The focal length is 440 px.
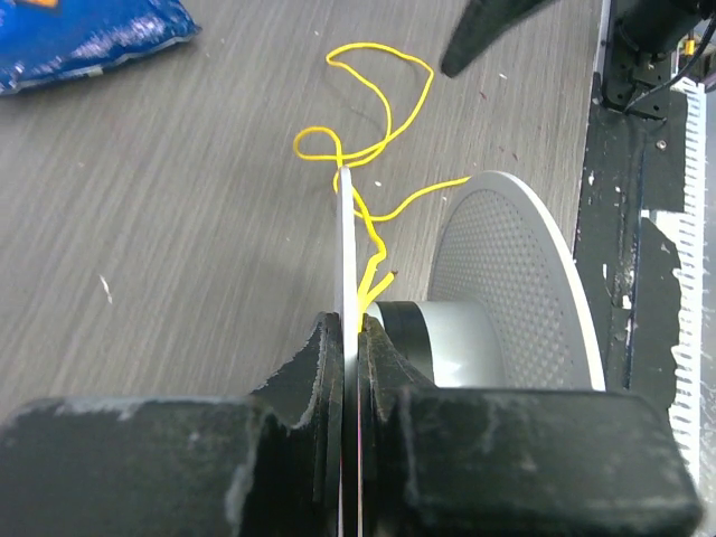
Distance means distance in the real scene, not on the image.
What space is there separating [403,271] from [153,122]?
256 millimetres

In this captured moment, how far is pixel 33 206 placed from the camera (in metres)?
0.351

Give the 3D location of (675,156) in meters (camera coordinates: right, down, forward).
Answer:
(0.324, -0.117, 0.444)

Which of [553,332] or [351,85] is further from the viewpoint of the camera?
[351,85]

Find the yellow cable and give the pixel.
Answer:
[379,90]

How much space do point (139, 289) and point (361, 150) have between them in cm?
22.4

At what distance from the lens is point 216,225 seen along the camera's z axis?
0.367 metres

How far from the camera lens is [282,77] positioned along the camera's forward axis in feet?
1.361

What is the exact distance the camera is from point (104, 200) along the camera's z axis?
360 millimetres

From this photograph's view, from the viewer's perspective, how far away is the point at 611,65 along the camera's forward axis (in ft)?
1.509

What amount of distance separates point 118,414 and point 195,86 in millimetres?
430

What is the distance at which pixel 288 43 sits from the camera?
16.80 inches

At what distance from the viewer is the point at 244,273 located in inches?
14.09

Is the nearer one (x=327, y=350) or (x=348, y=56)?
(x=327, y=350)

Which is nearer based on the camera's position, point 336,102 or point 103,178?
point 103,178

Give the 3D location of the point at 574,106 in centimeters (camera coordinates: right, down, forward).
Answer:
(22.2, -16.9, 45.0)

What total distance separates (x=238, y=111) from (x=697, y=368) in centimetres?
47.0

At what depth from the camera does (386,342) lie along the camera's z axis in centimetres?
11.4
